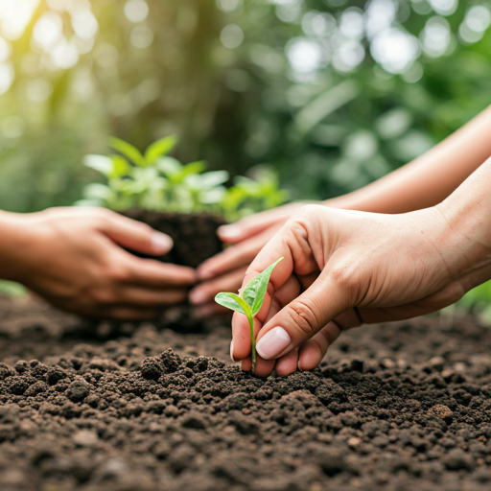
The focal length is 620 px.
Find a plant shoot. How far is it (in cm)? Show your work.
Location: (249, 301)
Edge pixels: (252, 370), (278, 259)
Size in pixels = sqrt((278 - 252)^2 + (370 - 259)^2) = 114 px
Physical size ≈ 6.5 cm
Depth = focal length * physical size / size in pixels = 620 * 6.5 / 114 = 35.4 cm
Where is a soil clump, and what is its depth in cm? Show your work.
Location: (184, 234)
Edge pixels: (122, 212), (222, 247)
Size in pixels = sqrt((222 - 122)^2 + (247 - 212)^2) = 106 px
Physical size ≈ 9.4 cm
Depth = focal length * physical size / size in pixels = 620 * 9.4 / 106 = 55.0 cm
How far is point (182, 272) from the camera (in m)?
0.537
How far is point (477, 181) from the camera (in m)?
0.369
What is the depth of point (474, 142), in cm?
46.6
